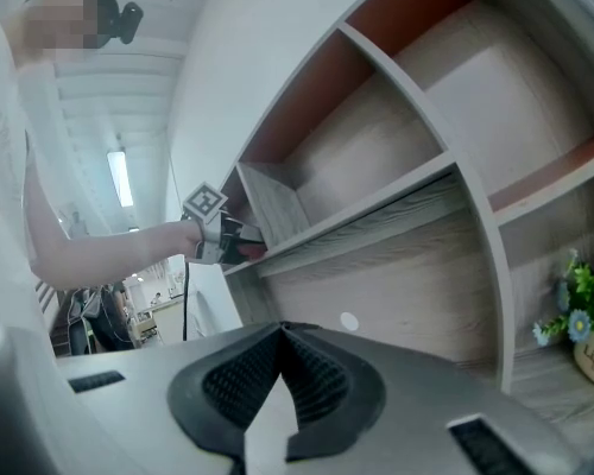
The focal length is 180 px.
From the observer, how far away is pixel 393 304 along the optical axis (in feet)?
1.071

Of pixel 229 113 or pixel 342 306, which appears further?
pixel 229 113

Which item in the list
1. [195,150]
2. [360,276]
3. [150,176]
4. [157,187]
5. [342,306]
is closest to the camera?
[360,276]

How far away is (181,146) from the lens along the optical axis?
1197 mm

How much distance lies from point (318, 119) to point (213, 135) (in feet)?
2.129

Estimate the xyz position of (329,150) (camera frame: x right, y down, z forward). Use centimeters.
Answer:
(7.0, -18.1, 35.0)

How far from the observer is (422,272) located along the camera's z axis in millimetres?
278

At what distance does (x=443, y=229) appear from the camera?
0.791 feet

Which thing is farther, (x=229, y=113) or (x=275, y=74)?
(x=229, y=113)

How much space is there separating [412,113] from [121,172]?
2.641m

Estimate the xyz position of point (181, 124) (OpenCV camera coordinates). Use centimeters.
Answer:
(-92.5, -92.6, 112.7)

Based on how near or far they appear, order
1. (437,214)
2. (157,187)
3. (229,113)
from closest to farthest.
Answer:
1. (437,214)
2. (229,113)
3. (157,187)

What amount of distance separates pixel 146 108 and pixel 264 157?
208.8cm

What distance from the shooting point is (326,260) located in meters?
0.420

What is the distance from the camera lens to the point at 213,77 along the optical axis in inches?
25.13

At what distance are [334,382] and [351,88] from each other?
395mm

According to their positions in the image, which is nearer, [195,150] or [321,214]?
[321,214]

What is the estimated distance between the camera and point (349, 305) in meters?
0.401

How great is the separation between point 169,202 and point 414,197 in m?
2.517

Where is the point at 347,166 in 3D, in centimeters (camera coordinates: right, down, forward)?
(10.0, -13.7, 33.3)

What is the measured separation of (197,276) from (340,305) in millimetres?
1522

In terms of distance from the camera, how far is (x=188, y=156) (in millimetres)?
1070

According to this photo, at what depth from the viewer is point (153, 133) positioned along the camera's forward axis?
1.578 metres
